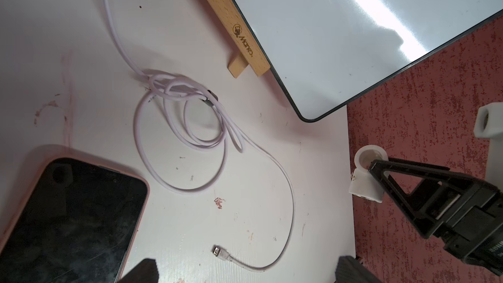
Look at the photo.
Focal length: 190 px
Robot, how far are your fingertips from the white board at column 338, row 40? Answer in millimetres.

approx. 268 millimetres

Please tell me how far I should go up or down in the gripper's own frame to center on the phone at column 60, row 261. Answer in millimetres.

down 34 millimetres

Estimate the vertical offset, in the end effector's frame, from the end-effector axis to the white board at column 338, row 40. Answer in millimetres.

up 104 millimetres

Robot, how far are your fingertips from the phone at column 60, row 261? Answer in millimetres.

approx. 140 millimetres

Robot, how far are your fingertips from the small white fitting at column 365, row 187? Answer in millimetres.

approx. 197 millimetres

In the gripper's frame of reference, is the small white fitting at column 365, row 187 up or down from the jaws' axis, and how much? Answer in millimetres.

down 45 millimetres

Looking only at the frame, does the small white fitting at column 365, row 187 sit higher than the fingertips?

yes

